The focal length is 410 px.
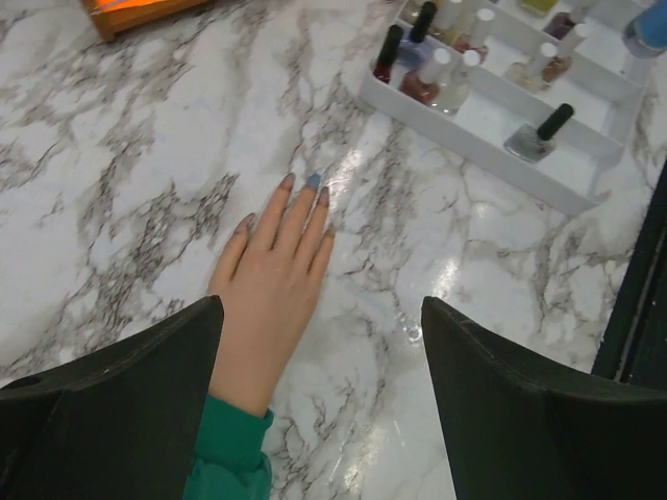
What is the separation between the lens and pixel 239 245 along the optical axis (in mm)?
334

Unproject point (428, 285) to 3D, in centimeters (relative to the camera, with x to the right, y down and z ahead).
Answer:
(8.5, 2.8, 37.4)

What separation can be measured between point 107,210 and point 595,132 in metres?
0.467

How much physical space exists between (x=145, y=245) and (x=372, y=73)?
0.259 meters

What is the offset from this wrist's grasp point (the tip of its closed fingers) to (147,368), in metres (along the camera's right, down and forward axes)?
(-0.037, 0.007, -0.057)

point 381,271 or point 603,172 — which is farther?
point 603,172

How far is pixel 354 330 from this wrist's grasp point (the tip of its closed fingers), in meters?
0.211

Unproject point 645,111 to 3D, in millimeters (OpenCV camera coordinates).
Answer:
(358, -165, 466)

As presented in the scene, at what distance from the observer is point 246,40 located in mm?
406

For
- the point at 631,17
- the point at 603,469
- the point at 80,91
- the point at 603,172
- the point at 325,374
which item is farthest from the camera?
the point at 631,17

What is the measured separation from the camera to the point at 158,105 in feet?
1.231

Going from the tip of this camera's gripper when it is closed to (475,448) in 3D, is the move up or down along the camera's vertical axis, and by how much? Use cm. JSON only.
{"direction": "down", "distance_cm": 2.6}

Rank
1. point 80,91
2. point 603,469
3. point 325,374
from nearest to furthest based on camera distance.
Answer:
point 603,469 < point 325,374 < point 80,91

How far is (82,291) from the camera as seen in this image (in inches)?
12.87

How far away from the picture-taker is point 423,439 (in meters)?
0.341

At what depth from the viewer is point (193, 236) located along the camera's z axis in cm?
35.1

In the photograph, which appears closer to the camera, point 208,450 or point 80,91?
point 208,450

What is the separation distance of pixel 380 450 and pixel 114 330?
237 millimetres

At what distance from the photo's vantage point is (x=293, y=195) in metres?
0.374

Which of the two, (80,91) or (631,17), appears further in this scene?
(631,17)

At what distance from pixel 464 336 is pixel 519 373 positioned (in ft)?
0.080

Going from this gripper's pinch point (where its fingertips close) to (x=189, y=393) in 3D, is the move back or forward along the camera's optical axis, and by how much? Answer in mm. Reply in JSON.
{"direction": "back", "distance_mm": 31}

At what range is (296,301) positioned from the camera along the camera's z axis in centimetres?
32.2

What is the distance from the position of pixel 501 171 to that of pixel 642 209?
6.75 inches

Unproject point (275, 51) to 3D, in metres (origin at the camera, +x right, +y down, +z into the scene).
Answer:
(-0.061, -0.205, 0.408)

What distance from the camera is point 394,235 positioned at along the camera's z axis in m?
0.380

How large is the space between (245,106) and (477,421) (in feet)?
1.202
